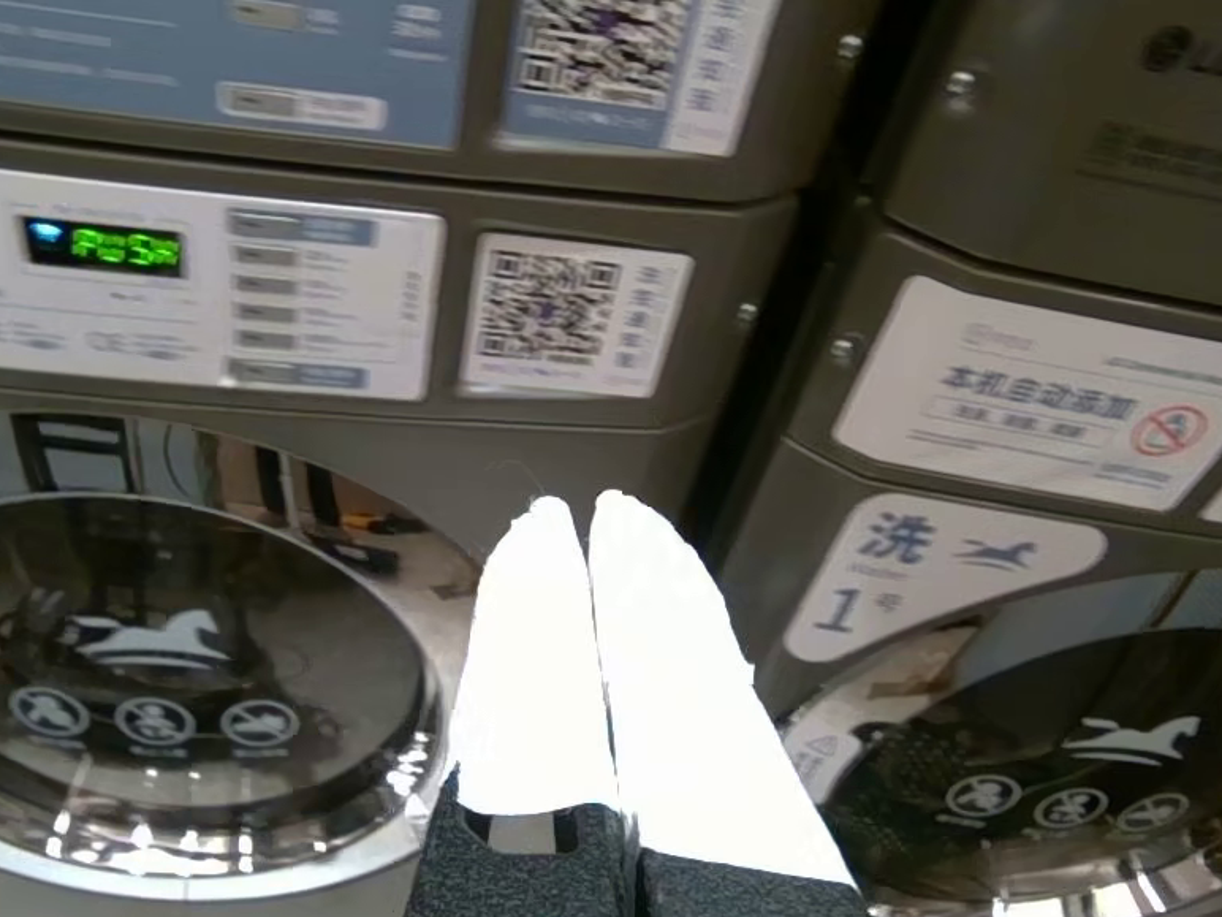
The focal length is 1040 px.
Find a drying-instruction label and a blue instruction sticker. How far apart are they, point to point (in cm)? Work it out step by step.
Drying-instruction label: pixel (1026, 398), depth ≈ 51.7 cm
Blue instruction sticker: pixel (632, 68), depth ≈ 41.6 cm
Gap across the image ≈ 24.1 cm
Depth gap = 51.7 − 41.6 = 10.1 cm
Total distance = √(gap across the image² + depth gap²) = √(24.1² + 10.1²) = 26.1 cm
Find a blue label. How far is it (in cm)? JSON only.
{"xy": [337, 68], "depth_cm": 40.3}
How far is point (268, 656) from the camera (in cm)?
70.2
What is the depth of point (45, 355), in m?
0.495
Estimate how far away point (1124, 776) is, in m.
0.791
